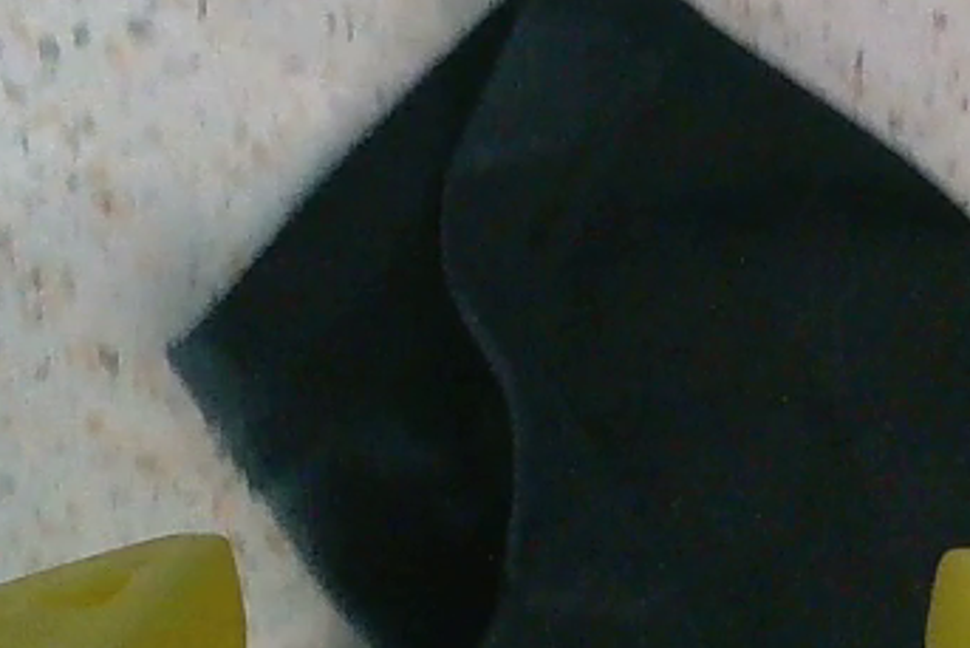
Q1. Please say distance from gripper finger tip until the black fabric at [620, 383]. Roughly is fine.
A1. Distance from the fingertips to the black fabric at [620, 383]: 7 centimetres.

